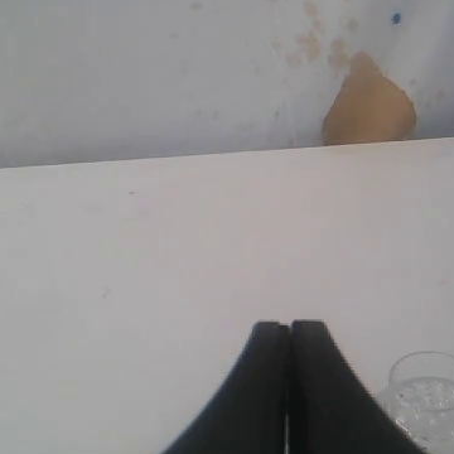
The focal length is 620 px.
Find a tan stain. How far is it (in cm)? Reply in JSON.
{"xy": [371, 111], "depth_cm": 73.4}
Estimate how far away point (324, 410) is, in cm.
8.3
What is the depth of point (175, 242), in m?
0.564
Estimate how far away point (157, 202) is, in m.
0.643
